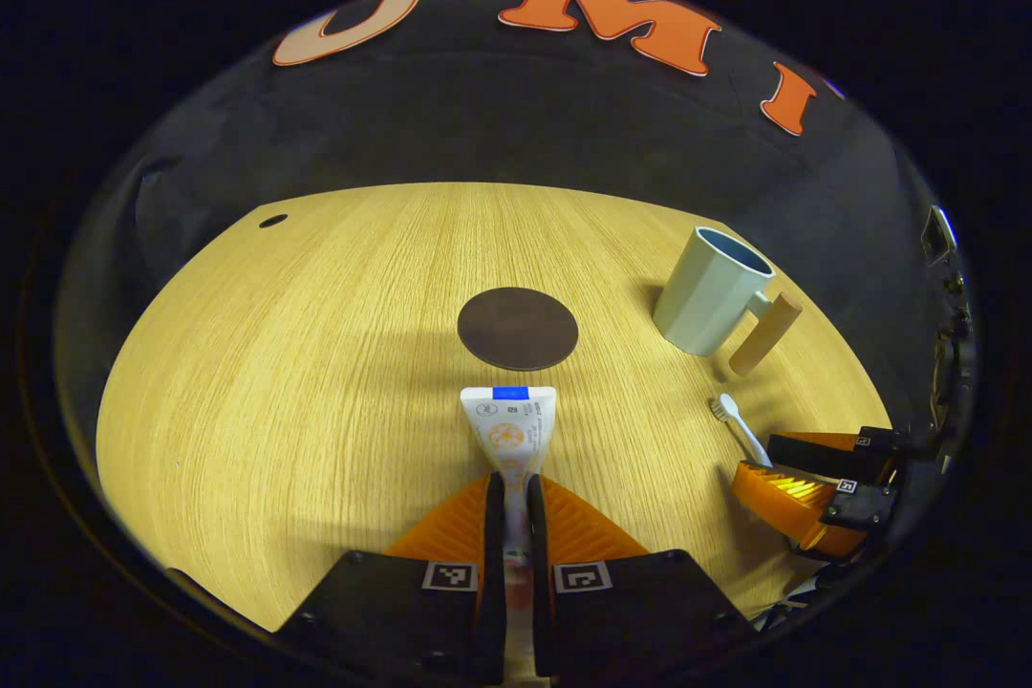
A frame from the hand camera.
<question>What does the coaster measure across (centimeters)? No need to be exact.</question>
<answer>9 cm.</answer>
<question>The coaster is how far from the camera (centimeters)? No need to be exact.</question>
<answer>22 cm.</answer>
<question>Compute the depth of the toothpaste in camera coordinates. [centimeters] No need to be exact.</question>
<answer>13 cm.</answer>
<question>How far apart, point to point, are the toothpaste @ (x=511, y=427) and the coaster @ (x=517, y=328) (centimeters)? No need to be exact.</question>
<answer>11 cm.</answer>
